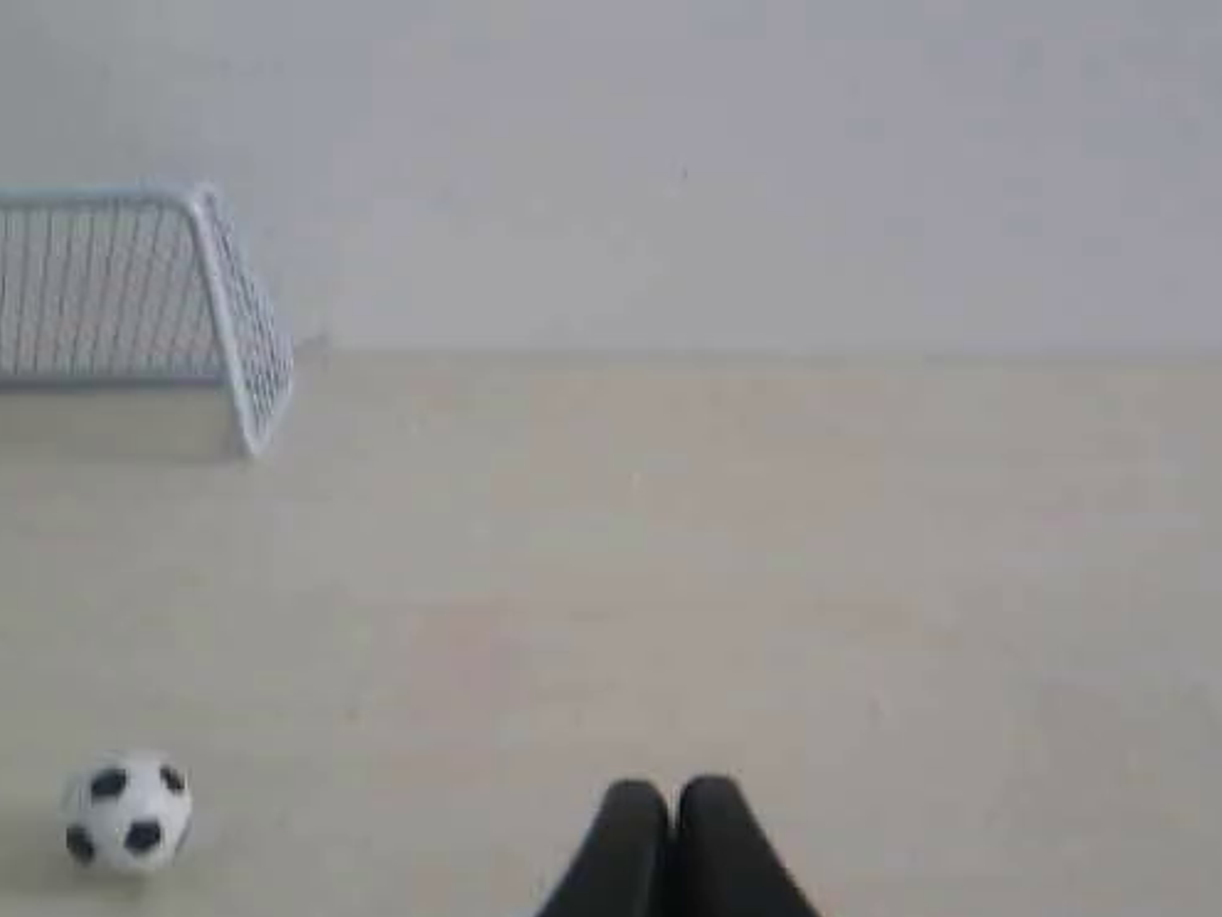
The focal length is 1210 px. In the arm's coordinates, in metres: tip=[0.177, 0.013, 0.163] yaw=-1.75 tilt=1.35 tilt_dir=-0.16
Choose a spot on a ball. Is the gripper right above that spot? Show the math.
Ball: at (129, 809)
Spot straight below the gripper: below the picture
Gap right in the picture ~ -0.157 m
Gap up in the picture ~ 0.162 m
Picture right, in the arm's axes = (cos(yaw), sin(yaw)) = (cos(-1.75), sin(-1.75)) = (-0.178, -0.984)
Picture up, in the arm's axes = (-sin(yaw), cos(yaw)) = (0.984, -0.178)
Move = gap right * picture right + gap up * picture up = -0.157 * (-0.178, -0.984) + 0.162 * (0.984, -0.178) = (0.187, 0.126) m
Goal = tip + move = (0.177, 0.013) + (0.187, 0.126) = (0.364, 0.139) m
Distance to move = sqrt(0.187**2 + 0.126**2) = 0.225 m
Lined up (within 0.02 m)? 0.225 >= 0.02, so no
